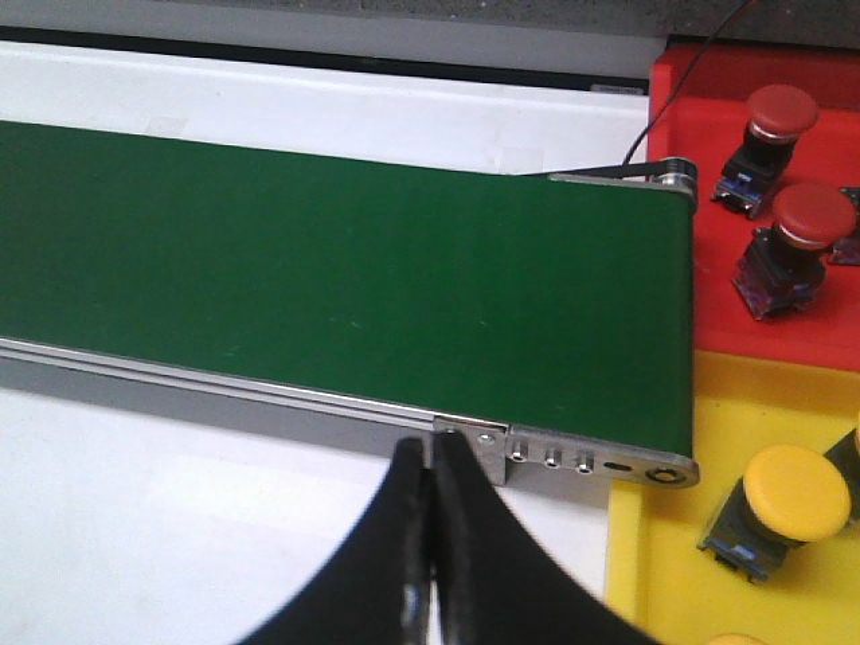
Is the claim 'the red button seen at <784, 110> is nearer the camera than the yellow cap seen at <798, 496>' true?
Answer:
no
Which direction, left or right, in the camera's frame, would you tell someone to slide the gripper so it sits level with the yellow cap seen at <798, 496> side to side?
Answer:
right
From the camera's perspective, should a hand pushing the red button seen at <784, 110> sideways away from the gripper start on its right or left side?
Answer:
left
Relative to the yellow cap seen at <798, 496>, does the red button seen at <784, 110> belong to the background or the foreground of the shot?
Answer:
the background
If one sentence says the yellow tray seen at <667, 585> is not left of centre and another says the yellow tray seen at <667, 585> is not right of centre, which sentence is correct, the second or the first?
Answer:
the first
